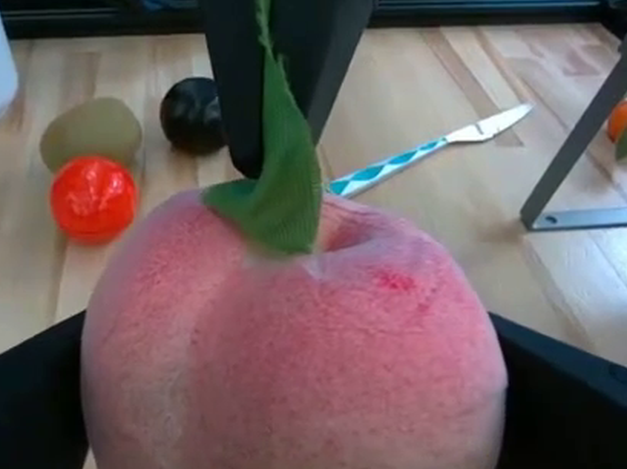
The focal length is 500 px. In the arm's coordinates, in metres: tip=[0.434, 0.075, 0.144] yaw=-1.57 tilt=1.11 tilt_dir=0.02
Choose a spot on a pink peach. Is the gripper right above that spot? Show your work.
Pink peach: pixel (293, 362)
Going straight down, the gripper lands at: (290, 331)
Error right in the picture ≈ -0.002 m
Error up in the picture ≈ -0.027 m
Picture right, in the arm's axes = (cos(yaw), sin(yaw)) = (cos(-1.57), sin(-1.57)) = (0.001, -1.000)
Picture up, in the arm's axes = (-sin(yaw), cos(yaw)) = (1.000, 0.001)
Move = error right · picture right + error up · picture up = -0.002 · (0.001, -1.000) + (-0.027) · (1.000, 0.001) = (-0.027, 0.002) m
New position = tip + move = (0.434, 0.075) + (-0.027, 0.002) = (0.407, 0.077) m
Length of the move = √((-0.027)² + 0.002²) = 0.027 m
Lined up (within 0.02 m)? 0.027 ≥ 0.02, so no
